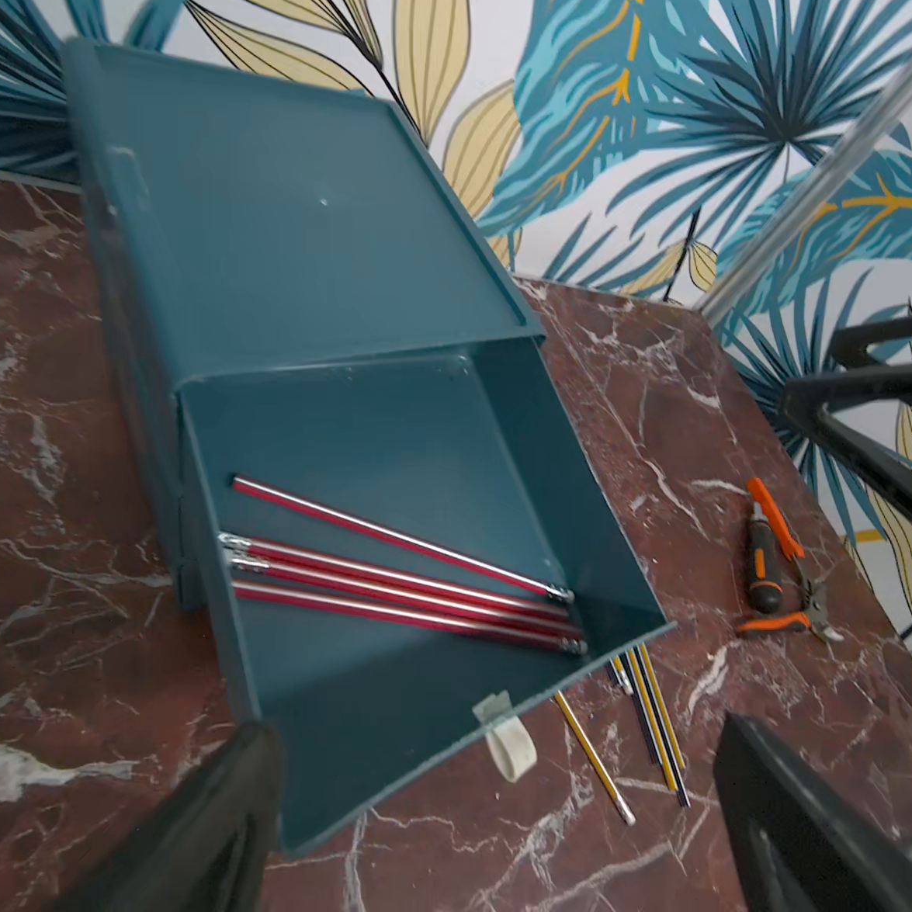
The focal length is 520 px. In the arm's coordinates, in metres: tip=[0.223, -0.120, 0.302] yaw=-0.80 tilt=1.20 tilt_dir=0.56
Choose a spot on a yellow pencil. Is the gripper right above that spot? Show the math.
Yellow pencil: at (575, 726)
Going straight down, the gripper lands at: (367, 799)
Offset right in the picture: about 0.216 m
Offset up in the picture: about 0.077 m
Picture right, in the arm's axes = (cos(yaw), sin(yaw)) = (cos(-0.80), sin(-0.80)) = (0.697, -0.717)
Picture up, in the arm's axes = (-sin(yaw), cos(yaw)) = (0.717, 0.697)
Move = offset right * picture right + offset up * picture up = 0.216 * (0.697, -0.717) + 0.077 * (0.717, 0.697) = (0.206, -0.101) m
Target = tip + move = (0.223, -0.120) + (0.206, -0.101) = (0.429, -0.221) m
Length of the move = sqrt(0.206^2 + (-0.101)^2) = 0.229 m
Lined up (within 0.02 m)? 0.229 >= 0.02, so no
